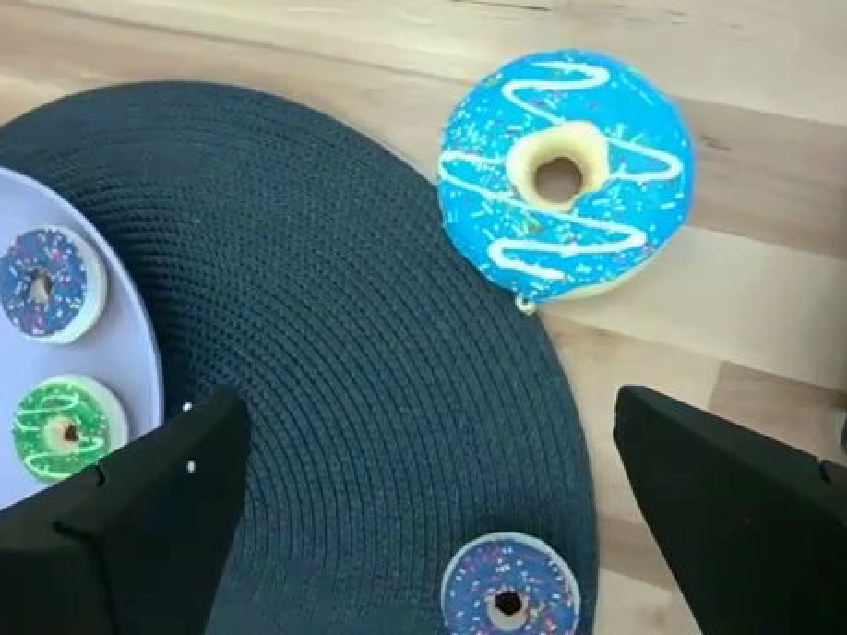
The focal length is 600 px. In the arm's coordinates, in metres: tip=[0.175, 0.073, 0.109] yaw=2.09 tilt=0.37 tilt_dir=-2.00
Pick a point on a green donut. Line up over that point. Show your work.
Green donut: at (65, 429)
Where the gripper would land: (474, 336)
Gap right in the image ≈ -0.165 m
Gap up in the image ≈ -0.041 m
Image right, in the arm's axes = (cos(yaw), sin(yaw)) = (cos(2.09), sin(2.09)) = (-0.496, 0.868)
Image up, in the arm's axes = (-sin(yaw), cos(yaw)) = (-0.868, -0.496)
Move = gap right × image right + gap up × image up = -0.165 × (-0.496, 0.868) + (-0.041) × (-0.868, -0.496) = (0.117, -0.123) m
Target = tip + move = (0.175, 0.073) + (0.117, -0.123) = (0.292, -0.050) m
Length of the move = √(0.117² + (-0.123)²) = 0.170 m
Lined up before the move (within 0.02 m)? 0.170 ≥ 0.02, so no
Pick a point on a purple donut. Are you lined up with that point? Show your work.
Purple donut: at (43, 279)
Where the gripper would land: (474, 336)
Gap right in the image ≈ -0.175 m
Gap up in the image ≈ 0.020 m
Image right, in the arm's axes = (cos(yaw), sin(yaw)) = (cos(2.09), sin(2.09)) = (-0.496, 0.868)
Image up, in the arm's axes = (-sin(yaw), cos(yaw)) = (-0.868, -0.496)
Move = gap right × image right + gap up × image up = -0.175 × (-0.496, 0.868) + 0.020 × (-0.868, -0.496) = (0.069, -0.162) m
Target = tip + move = (0.175, 0.073) + (0.069, -0.162) = (0.244, -0.089) m
Length of the move = √(0.069² + (-0.162)²) = 0.176 m
Lined up (within 0.02 m)? 0.176 ≥ 0.02, so no
